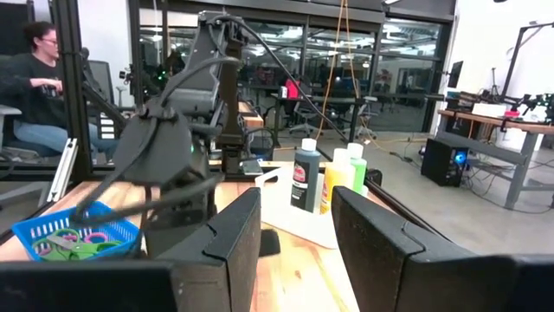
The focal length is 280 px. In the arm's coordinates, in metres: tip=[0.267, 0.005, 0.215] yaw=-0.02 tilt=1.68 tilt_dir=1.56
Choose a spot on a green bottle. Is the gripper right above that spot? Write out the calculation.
Green bottle: pixel (358, 161)
Spot straight below the gripper: below the image
Error right in the image ≈ 0.142 m
Error up in the image ≈ 0.392 m
Image right, in the arm's axes = (cos(yaw), sin(yaw)) = (cos(-0.02), sin(-0.02)) = (1.000, -0.020)
Image up, in the arm's axes = (-sin(yaw), cos(yaw)) = (0.020, 1.000)
Move = error right * image right + error up * image up = 0.142 * (1.000, -0.020) + 0.392 * (0.020, 1.000) = (0.150, 0.389) m
Goal = tip + move = (0.267, 0.005) + (0.150, 0.389) = (0.417, 0.394) m
Length of the move = sqrt(0.150^2 + 0.389^2) = 0.417 m
Lined up (within 0.02 m)? 0.417 >= 0.02, so no
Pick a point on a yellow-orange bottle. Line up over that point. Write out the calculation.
Yellow-orange bottle: pixel (339, 170)
Spot straight below the gripper: below the image
Error right in the image ≈ 0.094 m
Error up in the image ≈ 0.333 m
Image right, in the arm's axes = (cos(yaw), sin(yaw)) = (cos(-0.02), sin(-0.02)) = (1.000, -0.020)
Image up, in the arm's axes = (-sin(yaw), cos(yaw)) = (0.020, 1.000)
Move = error right * image right + error up * image up = 0.094 * (1.000, -0.020) + 0.333 * (0.020, 1.000) = (0.101, 0.331) m
Goal = tip + move = (0.267, 0.005) + (0.101, 0.331) = (0.368, 0.336) m
Length of the move = sqrt(0.101^2 + 0.331^2) = 0.346 m
Lined up before moving (within 0.02 m)? 0.346 >= 0.02, so no
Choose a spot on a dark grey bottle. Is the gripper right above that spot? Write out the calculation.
Dark grey bottle: pixel (306, 156)
Spot straight below the gripper: below the image
Error right in the image ≈ 0.051 m
Error up in the image ≈ 0.419 m
Image right, in the arm's axes = (cos(yaw), sin(yaw)) = (cos(-0.02), sin(-0.02)) = (1.000, -0.020)
Image up, in the arm's axes = (-sin(yaw), cos(yaw)) = (0.020, 1.000)
Move = error right * image right + error up * image up = 0.051 * (1.000, -0.020) + 0.419 * (0.020, 1.000) = (0.059, 0.418) m
Goal = tip + move = (0.267, 0.005) + (0.059, 0.418) = (0.326, 0.423) m
Length of the move = sqrt(0.059^2 + 0.418^2) = 0.422 m
Lined up (within 0.02 m)? 0.422 >= 0.02, so no
